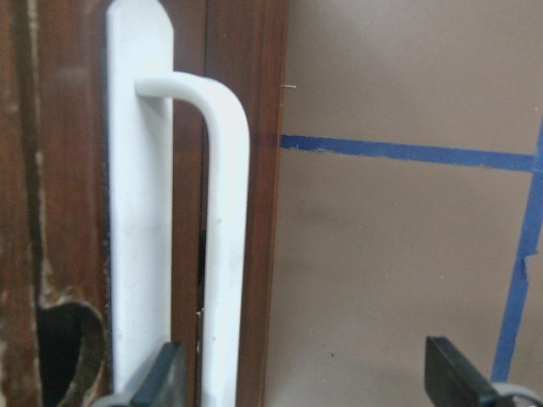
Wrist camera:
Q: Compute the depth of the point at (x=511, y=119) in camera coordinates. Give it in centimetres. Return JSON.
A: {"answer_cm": 22.6}
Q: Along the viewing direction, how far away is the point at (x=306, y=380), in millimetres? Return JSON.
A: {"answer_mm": 300}
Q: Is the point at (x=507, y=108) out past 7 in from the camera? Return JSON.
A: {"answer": true}
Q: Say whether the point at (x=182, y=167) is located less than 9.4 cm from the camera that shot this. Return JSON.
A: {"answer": false}
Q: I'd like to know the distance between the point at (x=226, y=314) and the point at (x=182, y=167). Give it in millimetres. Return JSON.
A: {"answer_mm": 56}
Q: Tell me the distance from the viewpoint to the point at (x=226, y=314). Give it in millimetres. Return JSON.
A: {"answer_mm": 124}
